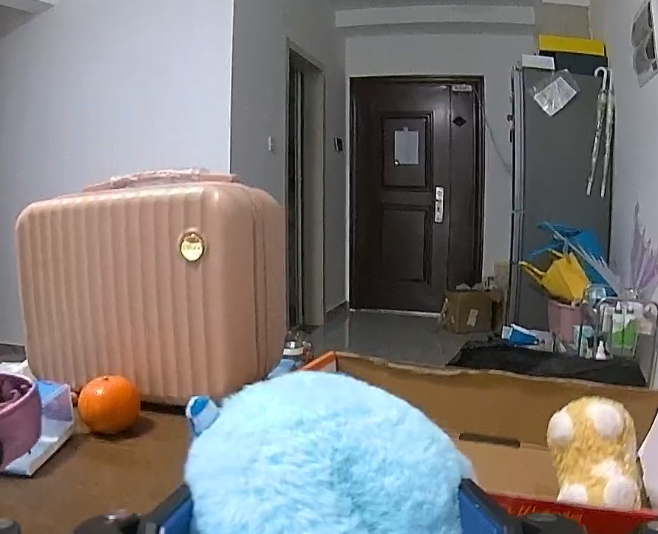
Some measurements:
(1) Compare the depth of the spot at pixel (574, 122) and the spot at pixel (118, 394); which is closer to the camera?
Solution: the spot at pixel (118, 394)
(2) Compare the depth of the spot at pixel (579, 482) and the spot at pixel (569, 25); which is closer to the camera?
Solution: the spot at pixel (579, 482)
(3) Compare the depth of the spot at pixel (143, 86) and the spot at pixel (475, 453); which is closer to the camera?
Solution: the spot at pixel (475, 453)
